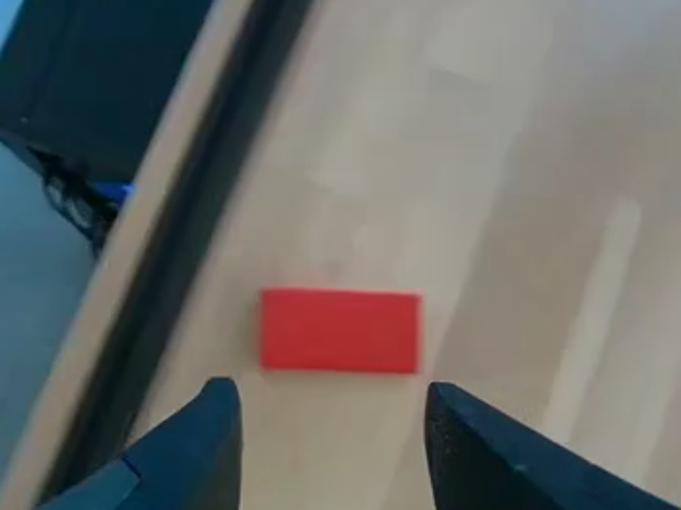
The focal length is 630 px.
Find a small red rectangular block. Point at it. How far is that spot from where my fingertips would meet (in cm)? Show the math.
Where the fingertips would meet: pixel (338, 412), depth ≈ 11.0 cm
Small red rectangular block: pixel (332, 330), depth ≈ 23.4 cm
Forward = object depth − fingertip depth = 23.4 − 11.0 = 12.4 cm
Right of the fingertips ≈ 1.0 cm
Down from the fingertips ≈ -0.9 cm
Total distance = √(forward² + right² + down²) = √(12.4² + 1.0² + (-0.9)²) = 12.5 cm
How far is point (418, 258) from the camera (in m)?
0.252
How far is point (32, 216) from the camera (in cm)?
108.2
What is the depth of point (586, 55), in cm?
26.4
